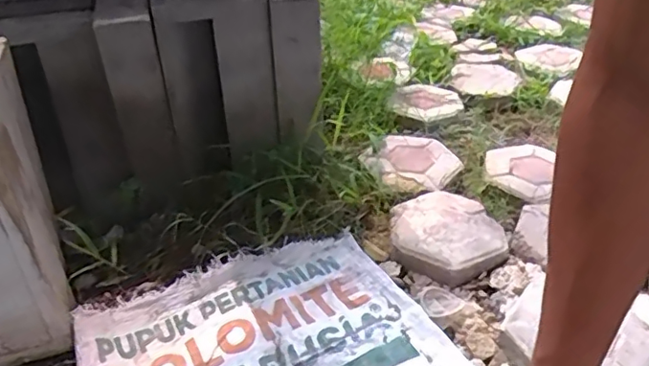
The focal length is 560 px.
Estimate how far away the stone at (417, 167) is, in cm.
120.1
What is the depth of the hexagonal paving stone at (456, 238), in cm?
103.3
